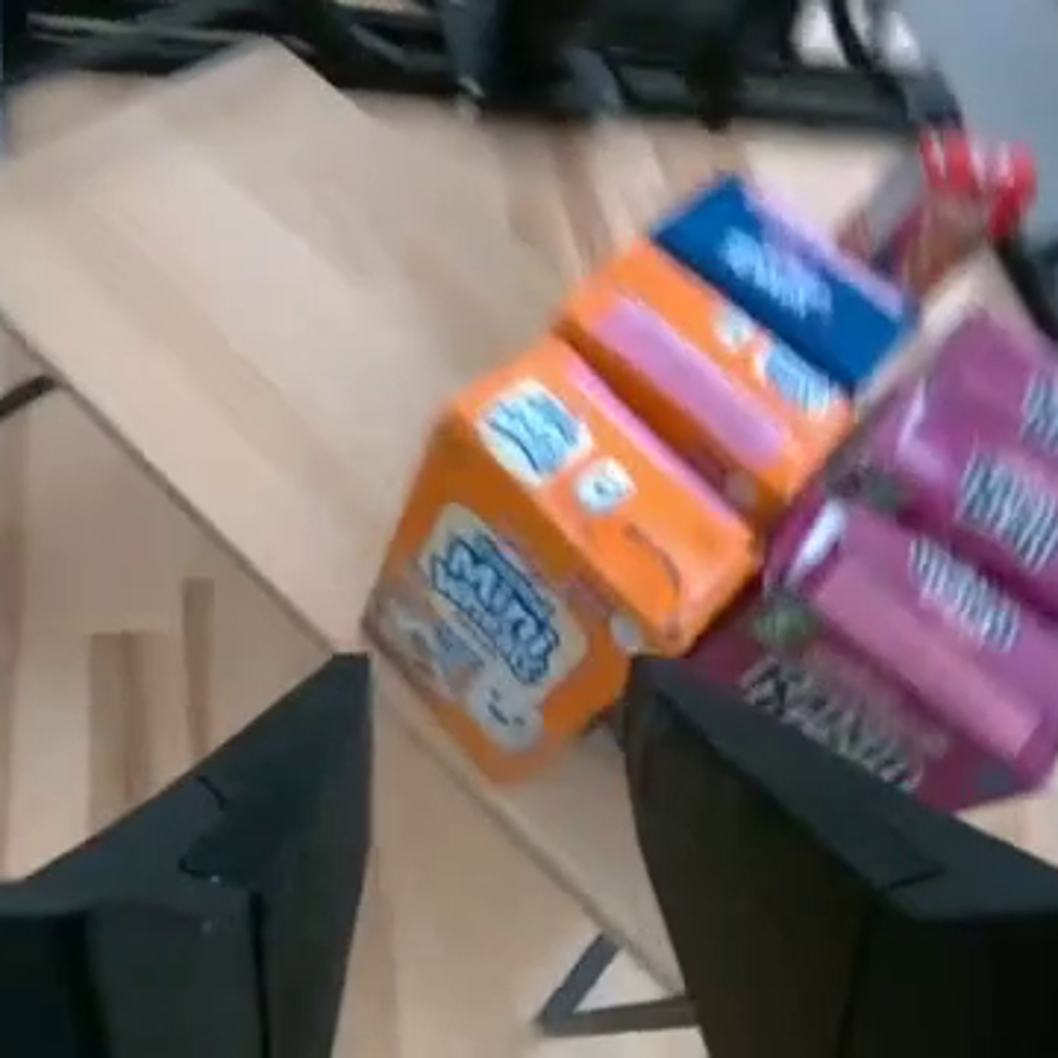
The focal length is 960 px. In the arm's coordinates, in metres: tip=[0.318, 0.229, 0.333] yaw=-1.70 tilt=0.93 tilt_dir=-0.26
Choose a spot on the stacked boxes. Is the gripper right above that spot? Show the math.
Stacked boxes: pixel (556, 559)
Spot straight below the gripper: (301, 1006)
Offset right in the image ≈ 0.036 m
Offset up in the image ≈ 0.068 m
Image right, in the arm's axes = (cos(yaw), sin(yaw)) = (cos(-1.70), sin(-1.70)) = (-0.129, -0.992)
Image up, in the arm's axes = (-sin(yaw), cos(yaw)) = (0.992, -0.129)
Move = offset right × image right + offset up × image up = 0.036 × (-0.129, -0.992) + 0.068 × (0.992, -0.129) = (0.063, -0.044) m
New position = tip + move = (0.318, 0.229) + (0.063, -0.044) = (0.381, 0.185) m
Length of the move = √(0.063² + (-0.044)²) = 0.077 m
Lined up (within 0.02 m)? 0.077 ≥ 0.02, so no
